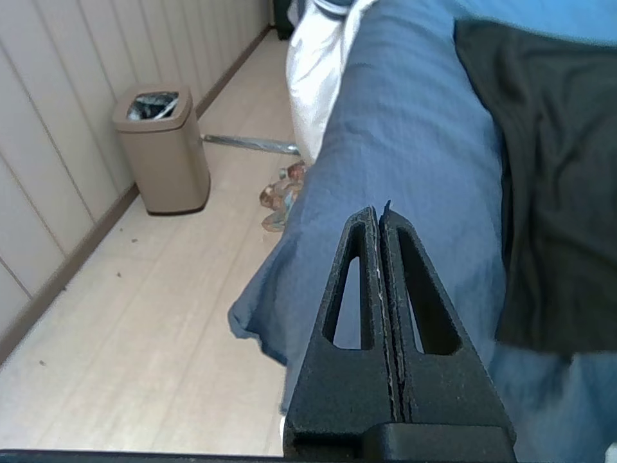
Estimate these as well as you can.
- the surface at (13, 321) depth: 101.3 cm
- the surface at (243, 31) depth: 191.0 cm
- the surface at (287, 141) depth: 149.8 cm
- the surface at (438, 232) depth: 31.1 cm
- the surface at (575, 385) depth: 30.6 cm
